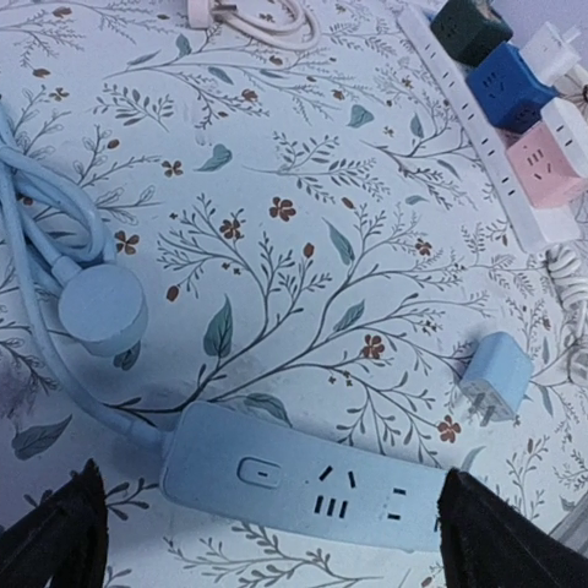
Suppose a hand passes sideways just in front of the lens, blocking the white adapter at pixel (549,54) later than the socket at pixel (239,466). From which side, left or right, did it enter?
Left.

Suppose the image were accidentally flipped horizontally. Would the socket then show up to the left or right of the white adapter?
Right.

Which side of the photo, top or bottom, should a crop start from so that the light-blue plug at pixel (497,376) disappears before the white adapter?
Bottom.

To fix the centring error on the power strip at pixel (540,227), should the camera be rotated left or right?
Right.

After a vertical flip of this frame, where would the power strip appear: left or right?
Right.

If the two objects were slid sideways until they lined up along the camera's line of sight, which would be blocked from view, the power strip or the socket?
The power strip.

